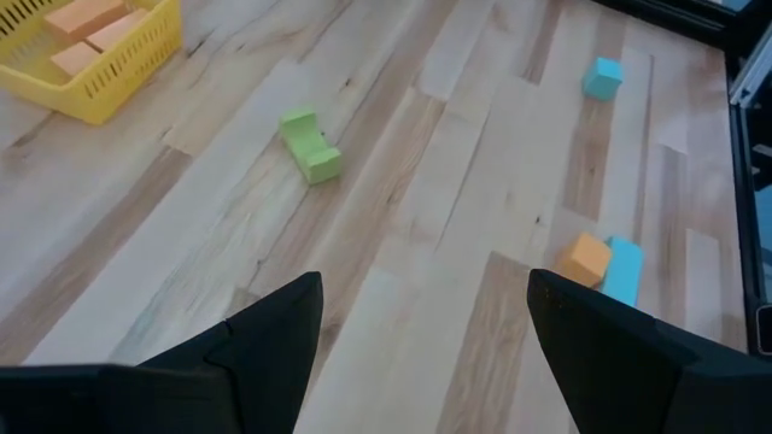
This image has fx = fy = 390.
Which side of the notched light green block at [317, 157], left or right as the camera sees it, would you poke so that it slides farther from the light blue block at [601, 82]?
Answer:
right
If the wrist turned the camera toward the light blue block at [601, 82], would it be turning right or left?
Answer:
right
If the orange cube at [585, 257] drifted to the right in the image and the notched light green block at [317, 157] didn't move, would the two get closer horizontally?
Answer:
no
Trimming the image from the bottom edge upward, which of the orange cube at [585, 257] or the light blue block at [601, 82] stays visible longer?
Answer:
the light blue block
